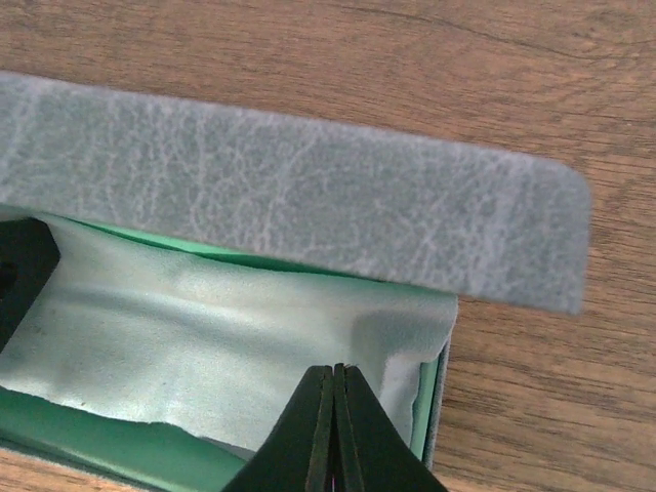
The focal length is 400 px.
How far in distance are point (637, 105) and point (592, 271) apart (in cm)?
5.5

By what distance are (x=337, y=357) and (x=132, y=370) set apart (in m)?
0.067

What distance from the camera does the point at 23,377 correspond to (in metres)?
0.131

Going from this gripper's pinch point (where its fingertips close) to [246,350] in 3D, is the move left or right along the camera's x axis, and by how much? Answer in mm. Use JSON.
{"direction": "left", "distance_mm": 27}

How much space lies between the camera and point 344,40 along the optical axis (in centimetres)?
13.7

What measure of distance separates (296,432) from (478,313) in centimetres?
7.5

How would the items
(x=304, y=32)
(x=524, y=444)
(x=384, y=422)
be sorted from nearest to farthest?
(x=384, y=422)
(x=524, y=444)
(x=304, y=32)

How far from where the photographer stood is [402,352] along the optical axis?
4.61 inches

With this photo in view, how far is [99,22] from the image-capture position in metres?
0.148

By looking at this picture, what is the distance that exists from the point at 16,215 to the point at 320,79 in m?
0.103

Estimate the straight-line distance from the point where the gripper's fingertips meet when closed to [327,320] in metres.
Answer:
0.030

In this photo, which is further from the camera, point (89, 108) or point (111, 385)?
point (111, 385)

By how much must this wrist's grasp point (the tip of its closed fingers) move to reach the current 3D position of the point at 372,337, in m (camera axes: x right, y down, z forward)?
(0.012, -0.007, 0.024)

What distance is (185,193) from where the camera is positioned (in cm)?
4.5

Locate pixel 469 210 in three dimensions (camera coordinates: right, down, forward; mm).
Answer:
(15, -4, 42)

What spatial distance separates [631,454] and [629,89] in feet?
0.356

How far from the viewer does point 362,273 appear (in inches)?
1.68

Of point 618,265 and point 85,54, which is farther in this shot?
point 85,54

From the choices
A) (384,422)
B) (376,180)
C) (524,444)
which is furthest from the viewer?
(524,444)

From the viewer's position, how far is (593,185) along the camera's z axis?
12.1 centimetres

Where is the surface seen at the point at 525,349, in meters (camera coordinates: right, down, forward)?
(0.058, 0.030, 0.116)

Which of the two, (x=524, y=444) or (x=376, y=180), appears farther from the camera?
(x=524, y=444)

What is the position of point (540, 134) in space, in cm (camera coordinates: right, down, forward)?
(6.8, -3.5, 12.5)

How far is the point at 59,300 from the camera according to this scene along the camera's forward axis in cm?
13.4

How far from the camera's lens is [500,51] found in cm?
13.1

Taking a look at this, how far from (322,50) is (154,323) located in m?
0.108

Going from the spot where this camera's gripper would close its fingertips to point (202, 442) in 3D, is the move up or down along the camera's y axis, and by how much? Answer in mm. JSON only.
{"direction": "down", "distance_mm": 28}
